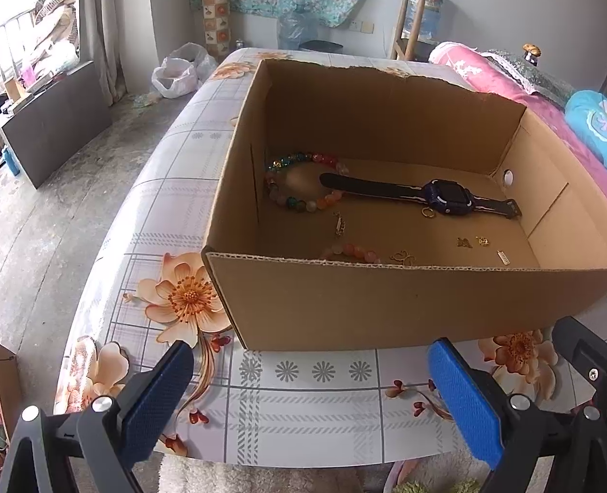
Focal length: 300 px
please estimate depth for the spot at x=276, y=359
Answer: Around 0.186 m.
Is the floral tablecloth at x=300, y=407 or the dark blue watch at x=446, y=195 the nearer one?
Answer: The floral tablecloth.
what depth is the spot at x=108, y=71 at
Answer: Around 1.211 m.
